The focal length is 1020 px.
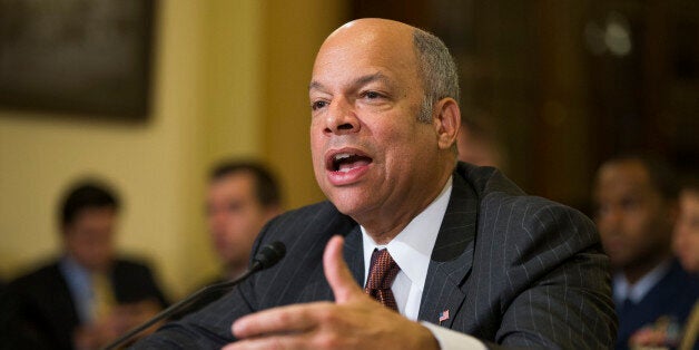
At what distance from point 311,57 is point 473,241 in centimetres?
359

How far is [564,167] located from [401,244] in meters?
4.41

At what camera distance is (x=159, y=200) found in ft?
16.8

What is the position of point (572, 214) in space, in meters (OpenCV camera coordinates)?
(0.40, 0.07, 1.85)

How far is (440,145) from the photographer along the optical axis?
2.08 m

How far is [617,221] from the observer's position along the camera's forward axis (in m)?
4.12

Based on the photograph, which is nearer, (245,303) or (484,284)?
(484,284)

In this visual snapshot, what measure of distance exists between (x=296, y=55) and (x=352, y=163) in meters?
3.45

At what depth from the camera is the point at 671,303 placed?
3.73 metres

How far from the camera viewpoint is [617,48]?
6410mm

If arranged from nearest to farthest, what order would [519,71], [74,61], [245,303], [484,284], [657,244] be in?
[484,284], [245,303], [657,244], [74,61], [519,71]

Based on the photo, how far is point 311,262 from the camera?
7.19ft

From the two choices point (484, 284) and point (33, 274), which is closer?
point (484, 284)

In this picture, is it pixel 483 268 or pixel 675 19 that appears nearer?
pixel 483 268

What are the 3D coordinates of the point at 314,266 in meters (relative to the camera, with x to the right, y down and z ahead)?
(-0.08, 0.20, 2.19)

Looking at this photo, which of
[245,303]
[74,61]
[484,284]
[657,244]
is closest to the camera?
[484,284]

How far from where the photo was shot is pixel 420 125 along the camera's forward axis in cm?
201

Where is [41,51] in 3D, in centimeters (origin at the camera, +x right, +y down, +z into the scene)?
(-143, -57, 474)

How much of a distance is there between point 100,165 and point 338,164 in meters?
3.14

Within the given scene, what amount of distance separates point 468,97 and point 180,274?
1986 mm

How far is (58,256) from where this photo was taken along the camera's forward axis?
4695mm

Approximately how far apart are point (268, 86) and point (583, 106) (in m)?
2.12

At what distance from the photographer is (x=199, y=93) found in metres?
5.23
